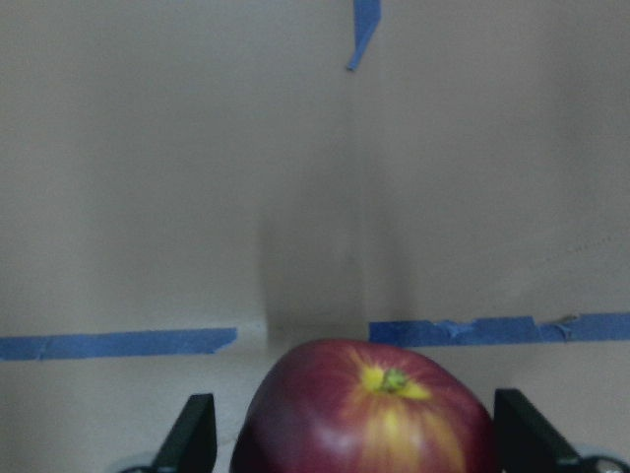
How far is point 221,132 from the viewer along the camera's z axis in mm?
176

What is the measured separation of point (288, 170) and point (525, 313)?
0.100 m

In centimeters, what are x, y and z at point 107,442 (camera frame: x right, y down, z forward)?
(-8.5, 8.4, 18.6)

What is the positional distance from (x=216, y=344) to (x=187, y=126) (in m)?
0.085

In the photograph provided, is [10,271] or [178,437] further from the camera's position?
[10,271]

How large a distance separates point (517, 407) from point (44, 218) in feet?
0.609

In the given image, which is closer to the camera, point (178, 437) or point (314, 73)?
point (178, 437)

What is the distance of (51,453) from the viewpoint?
189 mm

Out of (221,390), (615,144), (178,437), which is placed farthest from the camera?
(221,390)

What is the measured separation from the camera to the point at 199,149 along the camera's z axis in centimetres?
17.7

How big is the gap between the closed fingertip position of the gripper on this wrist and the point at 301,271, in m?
0.050

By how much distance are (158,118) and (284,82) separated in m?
0.052

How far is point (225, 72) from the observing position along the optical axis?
0.175 m

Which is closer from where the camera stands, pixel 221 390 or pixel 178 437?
pixel 178 437

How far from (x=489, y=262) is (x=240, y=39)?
0.124 meters

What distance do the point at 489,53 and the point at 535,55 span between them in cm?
1.6

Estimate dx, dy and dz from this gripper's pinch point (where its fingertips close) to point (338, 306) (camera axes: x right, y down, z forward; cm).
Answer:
(-0.4, -3.1, 1.2)

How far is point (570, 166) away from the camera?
161 mm

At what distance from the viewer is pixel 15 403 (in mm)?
190

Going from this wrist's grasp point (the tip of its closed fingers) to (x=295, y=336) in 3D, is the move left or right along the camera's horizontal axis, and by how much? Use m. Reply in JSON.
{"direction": "left", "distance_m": 0.020}

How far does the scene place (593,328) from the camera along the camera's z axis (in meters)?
0.161

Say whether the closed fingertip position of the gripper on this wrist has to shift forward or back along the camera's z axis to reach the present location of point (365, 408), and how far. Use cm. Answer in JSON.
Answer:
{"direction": "back", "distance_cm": 3.8}

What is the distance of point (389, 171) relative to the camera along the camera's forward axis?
0.553ft

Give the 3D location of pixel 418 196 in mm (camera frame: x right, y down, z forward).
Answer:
(37, -15, 167)

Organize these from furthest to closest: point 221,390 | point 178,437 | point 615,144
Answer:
point 221,390, point 615,144, point 178,437

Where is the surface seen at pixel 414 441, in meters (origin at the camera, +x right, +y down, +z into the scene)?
(0.025, 0.052, 0.117)

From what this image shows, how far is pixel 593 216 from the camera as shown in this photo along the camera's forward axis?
160 mm
